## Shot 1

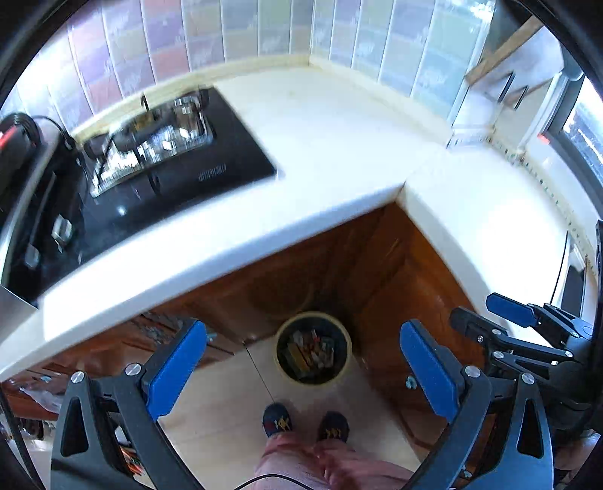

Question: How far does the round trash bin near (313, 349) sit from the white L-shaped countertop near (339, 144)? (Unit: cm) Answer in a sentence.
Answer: The round trash bin near (313, 349) lies at a distance from the white L-shaped countertop near (339, 144) of about 70.3 centimetres.

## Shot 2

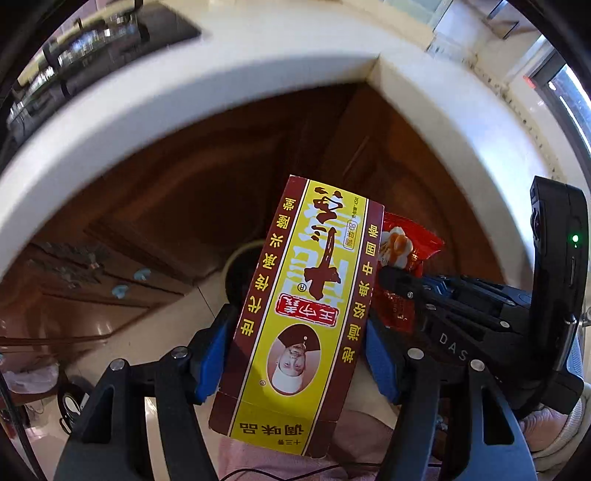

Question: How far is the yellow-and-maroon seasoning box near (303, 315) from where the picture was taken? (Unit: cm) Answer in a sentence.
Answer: The range from the camera to the yellow-and-maroon seasoning box near (303, 315) is 9.9 centimetres.

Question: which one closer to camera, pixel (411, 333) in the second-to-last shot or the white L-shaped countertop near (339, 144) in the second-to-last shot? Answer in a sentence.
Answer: Looking at pixel (411, 333) in the second-to-last shot and the white L-shaped countertop near (339, 144) in the second-to-last shot, what sits nearer the lens is pixel (411, 333) in the second-to-last shot.

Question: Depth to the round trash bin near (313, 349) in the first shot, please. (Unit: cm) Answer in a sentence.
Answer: Judging by eye, the round trash bin near (313, 349) in the first shot is 80.1 centimetres from the camera.

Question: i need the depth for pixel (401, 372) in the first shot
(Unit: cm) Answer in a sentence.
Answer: Pixel (401, 372) in the first shot sits 51.5 centimetres from the camera.

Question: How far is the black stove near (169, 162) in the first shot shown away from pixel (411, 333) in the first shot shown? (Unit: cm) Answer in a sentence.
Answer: The distance from the black stove near (169, 162) in the first shot shown to pixel (411, 333) in the first shot shown is 34.1 centimetres.

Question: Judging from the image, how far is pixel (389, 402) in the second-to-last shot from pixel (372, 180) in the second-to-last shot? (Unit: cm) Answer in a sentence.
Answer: The Euclidean distance from pixel (389, 402) in the second-to-last shot to pixel (372, 180) in the second-to-last shot measures 87.1 centimetres.

